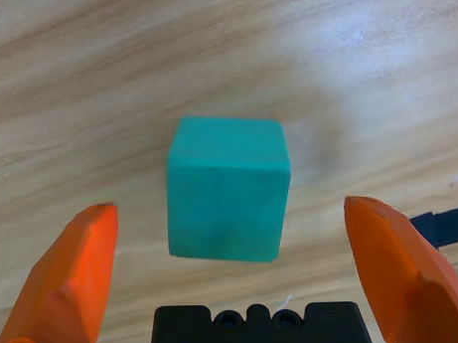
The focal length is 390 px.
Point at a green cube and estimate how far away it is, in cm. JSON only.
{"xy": [228, 189], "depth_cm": 12.8}
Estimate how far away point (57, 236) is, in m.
0.20
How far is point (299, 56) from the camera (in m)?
0.14
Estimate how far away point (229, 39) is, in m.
0.14
